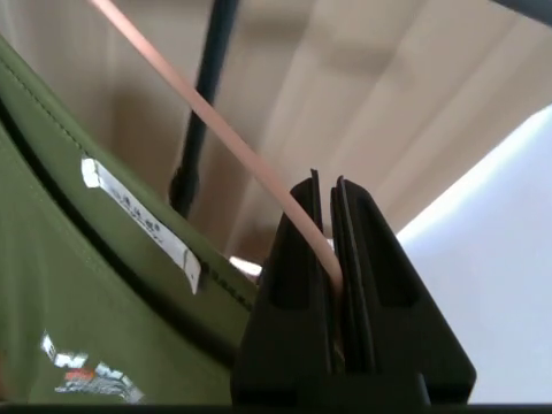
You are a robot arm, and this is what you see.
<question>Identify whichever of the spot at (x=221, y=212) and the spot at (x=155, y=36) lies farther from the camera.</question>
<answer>The spot at (x=221, y=212) is deeper.</answer>
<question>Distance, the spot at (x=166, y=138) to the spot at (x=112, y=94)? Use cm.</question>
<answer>Straight line: 12.5 centimeters.</answer>
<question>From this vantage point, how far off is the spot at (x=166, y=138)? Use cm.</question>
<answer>Somewhere near 68.7 centimeters.</answer>
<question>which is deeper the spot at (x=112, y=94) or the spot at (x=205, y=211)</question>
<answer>The spot at (x=205, y=211).</answer>
